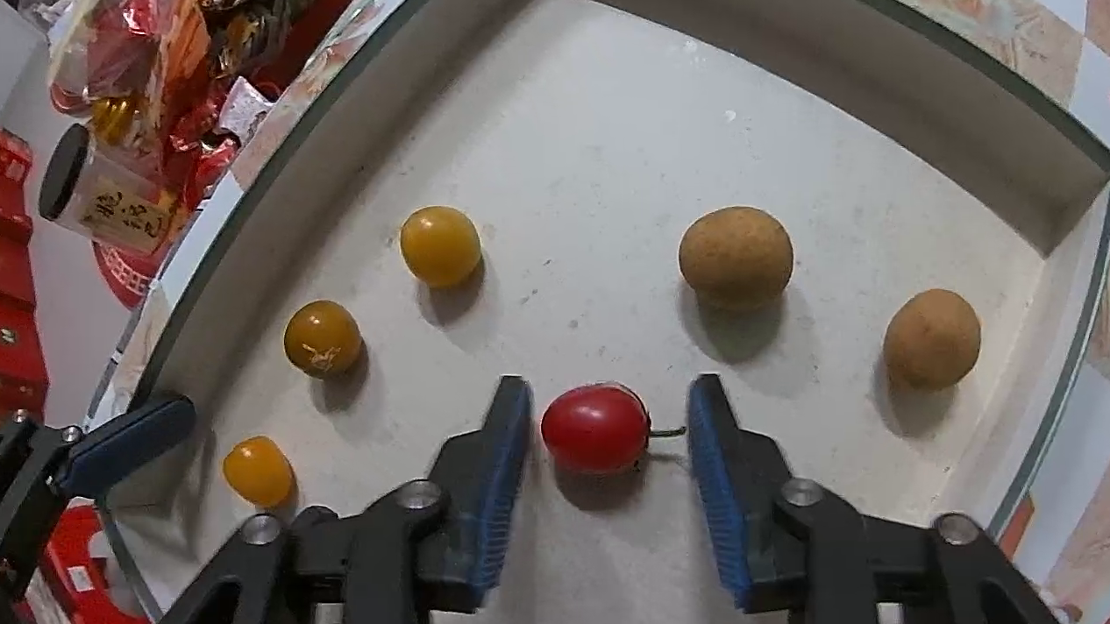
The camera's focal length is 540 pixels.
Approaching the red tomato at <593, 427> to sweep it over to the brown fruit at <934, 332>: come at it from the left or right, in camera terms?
left

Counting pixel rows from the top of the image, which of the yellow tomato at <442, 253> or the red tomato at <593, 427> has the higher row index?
the red tomato

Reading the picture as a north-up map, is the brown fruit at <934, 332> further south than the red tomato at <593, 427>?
no

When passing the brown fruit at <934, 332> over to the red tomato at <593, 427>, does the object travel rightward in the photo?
no

